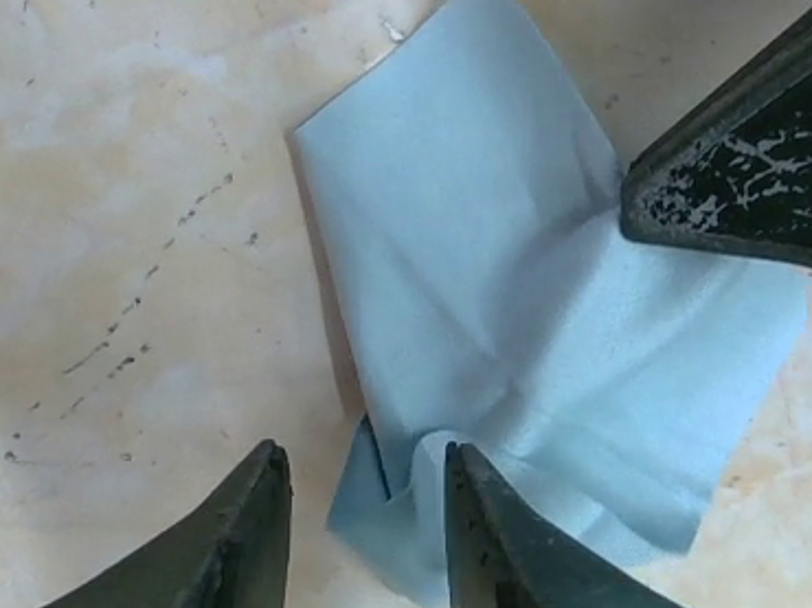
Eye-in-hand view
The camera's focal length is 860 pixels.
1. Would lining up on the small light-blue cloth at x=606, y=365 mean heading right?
yes
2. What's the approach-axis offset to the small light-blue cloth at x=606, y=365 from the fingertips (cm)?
~2.6 centimeters
